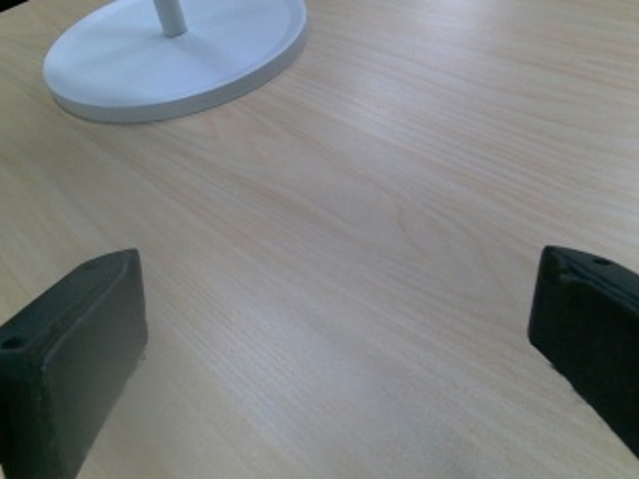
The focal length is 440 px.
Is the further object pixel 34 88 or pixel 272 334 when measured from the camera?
pixel 34 88

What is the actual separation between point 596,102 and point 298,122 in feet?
0.543

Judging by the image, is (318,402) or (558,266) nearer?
(558,266)

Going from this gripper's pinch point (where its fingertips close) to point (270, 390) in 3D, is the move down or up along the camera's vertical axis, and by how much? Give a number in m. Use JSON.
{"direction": "down", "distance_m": 0.049}

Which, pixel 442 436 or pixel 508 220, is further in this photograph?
pixel 508 220

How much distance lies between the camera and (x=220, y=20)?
339mm

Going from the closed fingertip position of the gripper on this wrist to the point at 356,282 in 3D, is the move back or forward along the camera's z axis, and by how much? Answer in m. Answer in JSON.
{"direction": "forward", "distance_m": 0.071}

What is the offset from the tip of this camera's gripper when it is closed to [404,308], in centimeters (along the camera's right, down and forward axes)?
(3.0, 2.1, 6.2)

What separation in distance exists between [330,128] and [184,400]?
6.51 inches

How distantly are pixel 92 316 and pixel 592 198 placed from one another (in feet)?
0.690

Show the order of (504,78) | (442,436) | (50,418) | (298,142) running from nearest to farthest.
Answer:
(50,418) → (442,436) → (298,142) → (504,78)

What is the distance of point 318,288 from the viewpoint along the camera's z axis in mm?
184

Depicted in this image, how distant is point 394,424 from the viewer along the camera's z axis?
0.147 meters

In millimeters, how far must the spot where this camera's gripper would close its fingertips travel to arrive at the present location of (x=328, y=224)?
94

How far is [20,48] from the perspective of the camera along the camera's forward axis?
0.373 m

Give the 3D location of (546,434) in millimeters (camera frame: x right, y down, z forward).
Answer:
(72, 62, 141)

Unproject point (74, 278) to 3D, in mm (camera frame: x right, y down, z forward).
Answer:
(-46, 7, 79)

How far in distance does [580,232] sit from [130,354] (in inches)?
7.26

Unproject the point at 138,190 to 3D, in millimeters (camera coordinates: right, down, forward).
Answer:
(-99, -27, 234)

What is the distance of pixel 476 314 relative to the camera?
0.170 metres

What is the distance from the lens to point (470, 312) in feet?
0.560

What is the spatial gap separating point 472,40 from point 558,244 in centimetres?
17.8

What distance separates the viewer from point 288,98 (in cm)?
27.6

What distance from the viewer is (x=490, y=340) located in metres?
0.163

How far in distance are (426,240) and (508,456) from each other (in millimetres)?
89

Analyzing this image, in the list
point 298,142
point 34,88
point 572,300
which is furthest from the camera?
point 34,88

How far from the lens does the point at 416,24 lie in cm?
32.2
